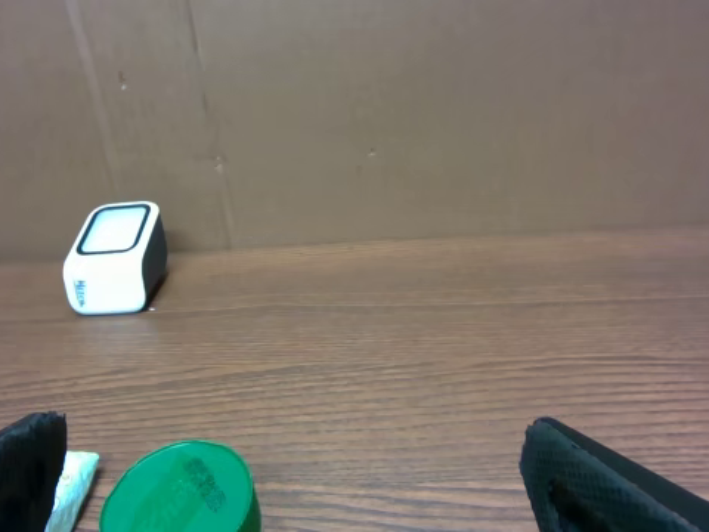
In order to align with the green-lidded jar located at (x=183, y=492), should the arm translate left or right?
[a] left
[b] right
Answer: a
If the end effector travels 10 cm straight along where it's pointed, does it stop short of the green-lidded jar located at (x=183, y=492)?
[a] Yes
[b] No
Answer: b
